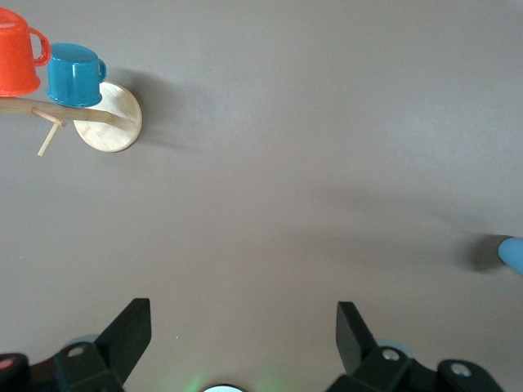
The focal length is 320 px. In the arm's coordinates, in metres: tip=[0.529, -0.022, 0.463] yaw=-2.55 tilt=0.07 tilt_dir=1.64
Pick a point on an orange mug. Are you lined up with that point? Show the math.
Orange mug: at (19, 79)
Where the gripper would land: (267, 196)
Gap right in the image ≈ -0.261 m
Gap up in the image ≈ 0.171 m
Image right, in the arm's axes = (cos(yaw), sin(yaw)) = (cos(-2.55), sin(-2.55)) = (-0.830, -0.558)
Image up, in the arm's axes = (-sin(yaw), cos(yaw)) = (0.558, -0.830)
Move = gap right * image right + gap up * image up = -0.261 * (-0.830, -0.558) + 0.171 * (0.558, -0.830) = (0.312, 0.004) m
New position = tip + move = (0.529, -0.022) + (0.312, 0.004) = (0.841, -0.018) m
Length of the move = sqrt(0.312^2 + 0.004^2) = 0.312 m
Lined up (within 0.02 m)? 0.312 >= 0.02, so no
